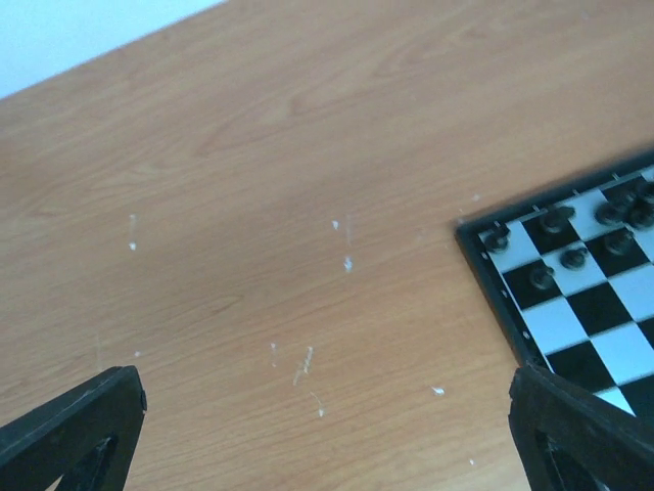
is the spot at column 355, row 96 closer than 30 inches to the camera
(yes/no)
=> Yes
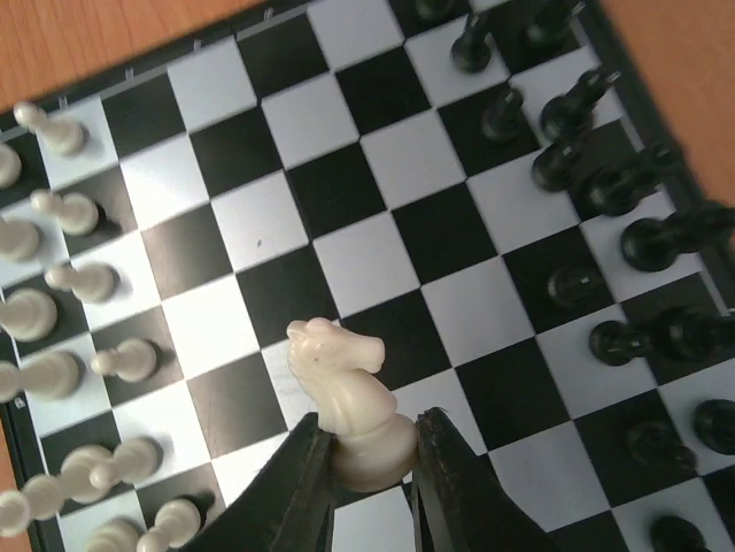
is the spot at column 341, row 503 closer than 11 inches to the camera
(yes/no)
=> Yes
